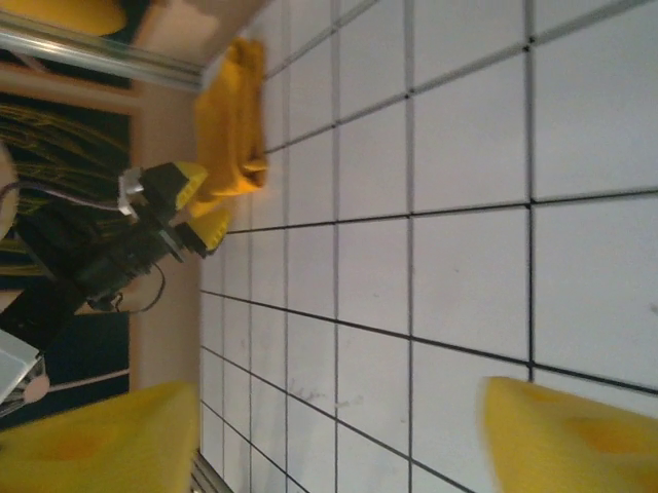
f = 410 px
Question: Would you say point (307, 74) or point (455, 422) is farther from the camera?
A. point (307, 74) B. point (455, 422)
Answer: A

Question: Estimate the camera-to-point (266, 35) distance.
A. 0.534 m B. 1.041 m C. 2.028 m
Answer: A

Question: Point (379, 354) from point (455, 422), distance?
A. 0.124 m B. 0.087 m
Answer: B

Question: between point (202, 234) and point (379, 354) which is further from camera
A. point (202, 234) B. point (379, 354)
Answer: A

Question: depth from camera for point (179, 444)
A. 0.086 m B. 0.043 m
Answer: A

